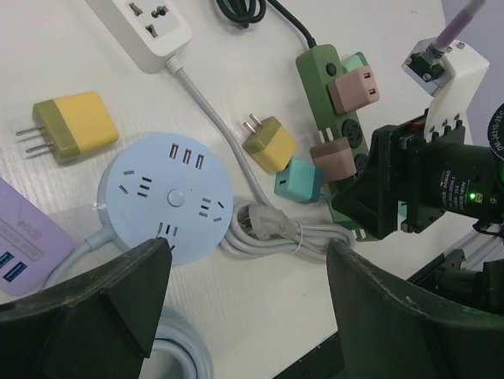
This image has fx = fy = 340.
<question>If they were exactly equal in size, which would fill less of the frame: the green power strip or the round blue socket hub?</question>
<answer>the green power strip</answer>
<question>If a depth image from this camera shows near things brighter, would the round blue socket hub appear brighter than the green power strip?</question>
<answer>yes</answer>
<question>If this photo were printed on clear film and viewed from the front, would the round blue socket hub be on the right or left of the yellow plug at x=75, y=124?</question>
<answer>right</answer>
<question>If you cut the photo vertically between the yellow plug and the green power strip, would the green power strip be on the right-hand piece?</question>
<answer>yes</answer>
<question>If you convert top-origin pixel y to y-up coordinates using y' = height - y, which has the smaller y', the green power strip or the yellow plug?</question>
<answer>the yellow plug</answer>
<question>Which direction word would mislead someone about where the round blue socket hub is relative to the green power strip, right or left?</question>
<answer>right</answer>
